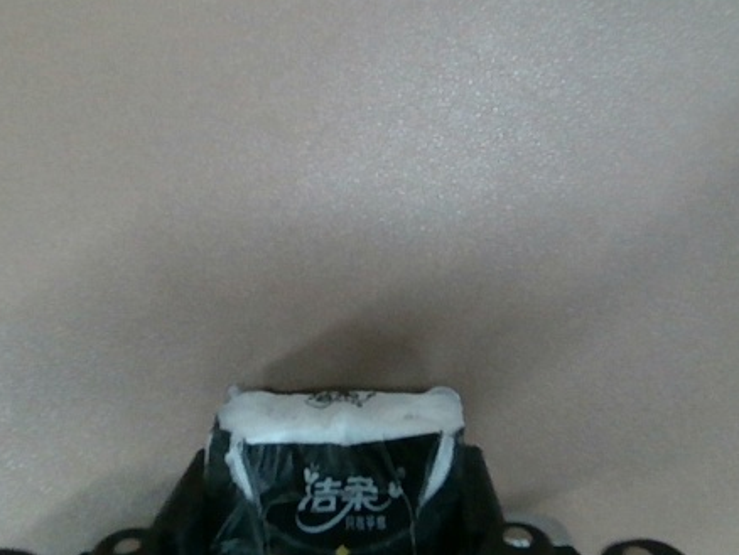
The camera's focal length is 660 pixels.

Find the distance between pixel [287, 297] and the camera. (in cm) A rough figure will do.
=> 15 cm
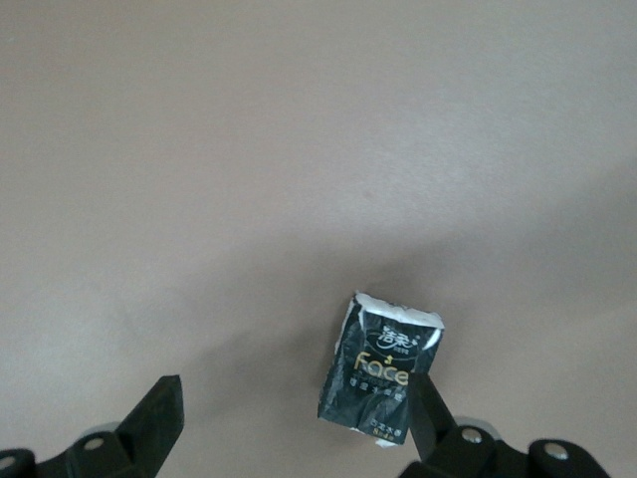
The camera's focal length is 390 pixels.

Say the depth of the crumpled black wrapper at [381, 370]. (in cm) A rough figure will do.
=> 21 cm
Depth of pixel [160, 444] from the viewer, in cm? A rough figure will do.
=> 13 cm
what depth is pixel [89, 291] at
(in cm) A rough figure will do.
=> 26 cm
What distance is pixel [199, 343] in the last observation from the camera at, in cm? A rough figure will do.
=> 25 cm
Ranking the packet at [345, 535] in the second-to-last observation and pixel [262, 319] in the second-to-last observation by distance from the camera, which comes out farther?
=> pixel [262, 319] in the second-to-last observation
